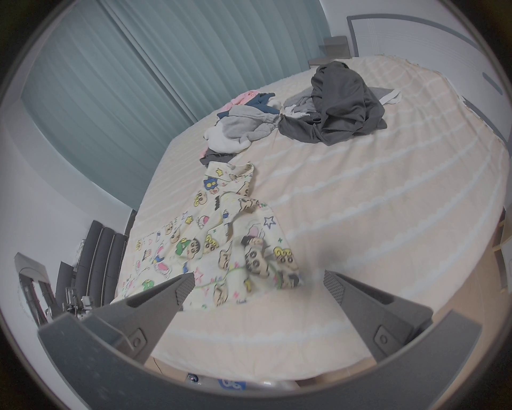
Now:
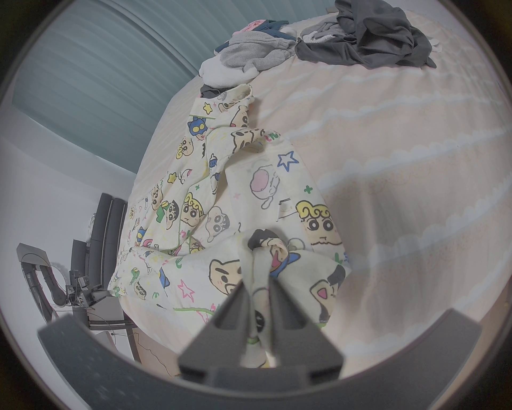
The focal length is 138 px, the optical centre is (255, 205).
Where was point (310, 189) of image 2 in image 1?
[281, 240]
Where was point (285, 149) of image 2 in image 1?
[268, 214]
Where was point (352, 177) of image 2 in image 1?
[304, 232]
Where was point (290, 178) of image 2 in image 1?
[270, 233]
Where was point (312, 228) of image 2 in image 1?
[281, 262]
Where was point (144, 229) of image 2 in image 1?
[160, 258]
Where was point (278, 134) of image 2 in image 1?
[265, 204]
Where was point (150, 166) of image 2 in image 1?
[157, 206]
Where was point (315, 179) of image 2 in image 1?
[284, 233]
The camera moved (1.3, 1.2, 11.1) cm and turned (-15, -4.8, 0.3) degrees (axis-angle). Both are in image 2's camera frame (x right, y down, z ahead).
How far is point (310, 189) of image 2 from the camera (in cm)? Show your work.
Same point in image 1: (281, 240)
Lens distortion: small
With the camera's turn undone = (281, 240) rotated by (15, 4.8, -0.3) degrees = (292, 203)
Shift in x = 292 − 310 = -18 px
Pixels from centre = 292 − 255 = 37 px
Depth = (focal length × move right − pixels from centre × move ahead) / shift = (138 × 1.3 − 37 × 11.1) / (-18) = (179.4 − 410.7) / (-18) = -231.3 / (-18) = 12.9 cm
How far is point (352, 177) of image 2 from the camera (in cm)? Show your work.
Same point in image 1: (304, 232)
Lens distortion: too large to triangulate
Depth ≈ 11.1 cm
